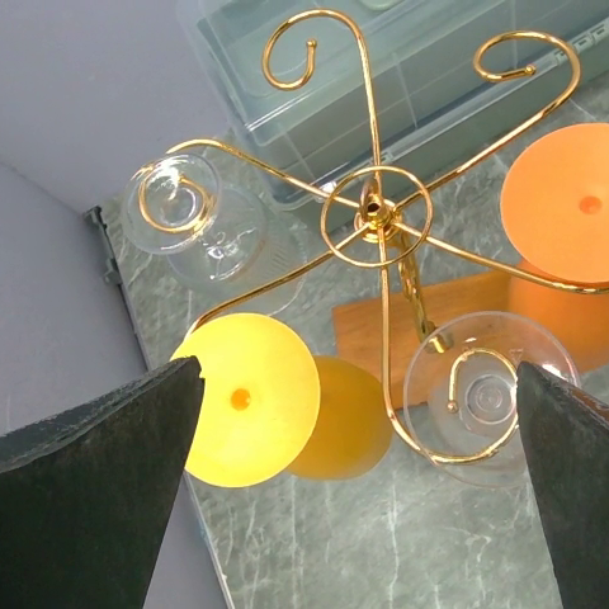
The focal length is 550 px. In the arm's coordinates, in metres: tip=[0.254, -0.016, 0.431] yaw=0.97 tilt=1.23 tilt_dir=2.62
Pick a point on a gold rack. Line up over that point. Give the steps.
Gold rack: pixel (381, 227)
Spot straight below the gripper: (407, 414)
Error right in the picture ≈ -0.015 m
Error up in the picture ≈ 0.095 m
Picture right, in the arm's axes = (cos(yaw), sin(yaw)) = (cos(0.97), sin(0.97)) = (0.565, 0.825)
Picture up, in the arm's axes = (-sin(yaw), cos(yaw)) = (-0.825, 0.565)
Move = error right × picture right + error up × picture up = -0.015 × (0.565, 0.825) + 0.095 × (-0.825, 0.565) = (-0.087, 0.041) m
Goal = tip + move = (0.254, -0.016) + (-0.087, 0.041) = (0.167, 0.025) m
Length of the move = √((-0.087)² + 0.041²) = 0.096 m
Lined up before the move (within 0.02 m)? 0.096 ≥ 0.02, so no
